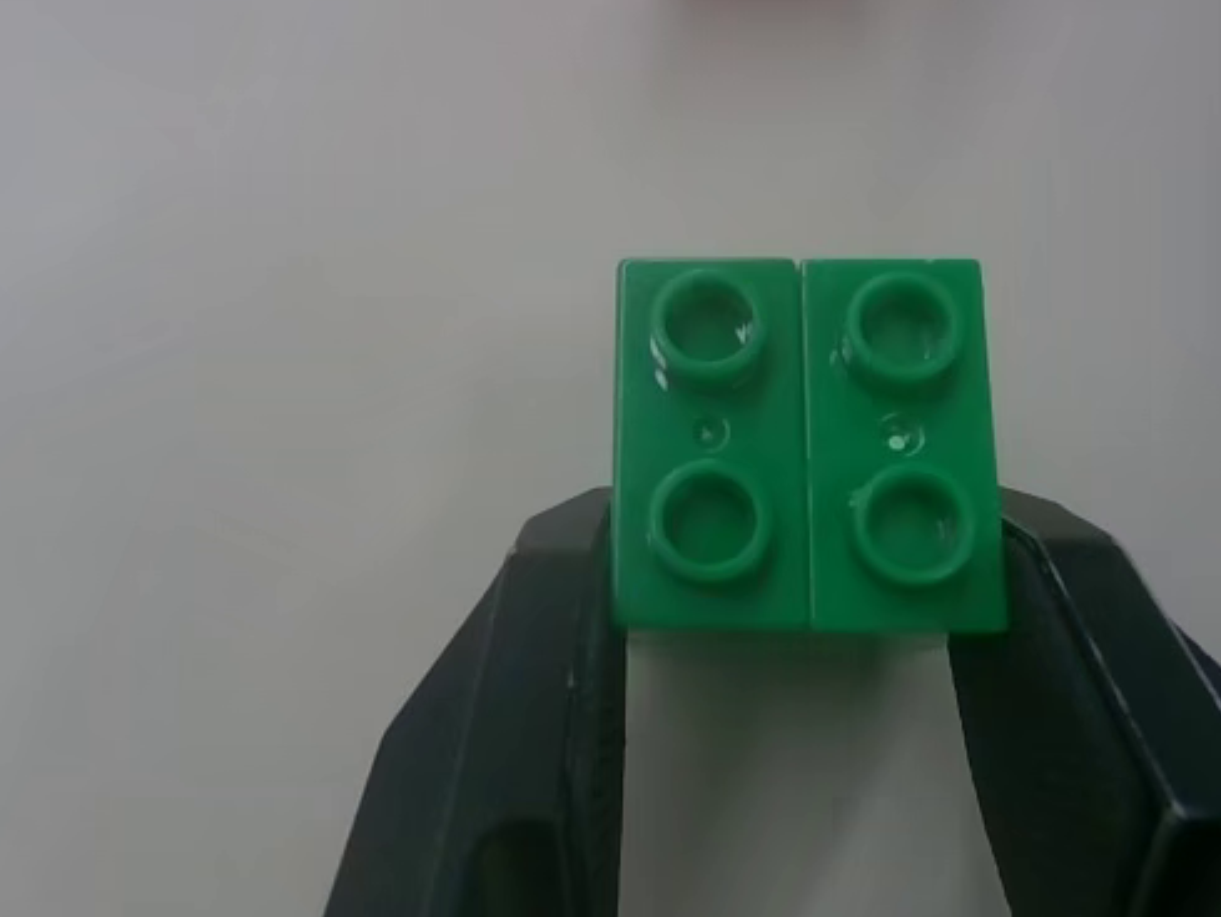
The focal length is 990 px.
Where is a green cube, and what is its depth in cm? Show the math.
Pixel: (708, 482)
Opposite edges: (711, 262), (711, 629)
Span in the image = 629 − 262 = 367 px
Actual span ≈ 3.1 cm
Distance = focal length × actual span ÷ span in the image = 990 × 3.1 ÷ 367 = 8.4 cm
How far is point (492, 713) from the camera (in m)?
0.065
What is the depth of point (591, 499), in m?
0.094
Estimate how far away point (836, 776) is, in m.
0.098
